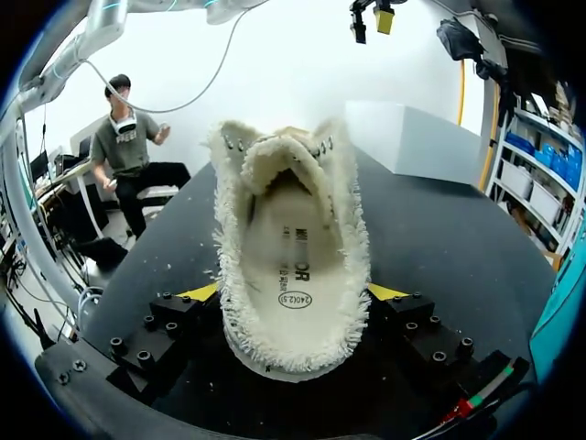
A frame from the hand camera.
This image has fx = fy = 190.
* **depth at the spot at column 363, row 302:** 0.072 metres
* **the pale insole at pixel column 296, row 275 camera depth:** 0.110 metres
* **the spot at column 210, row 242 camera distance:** 0.162 metres
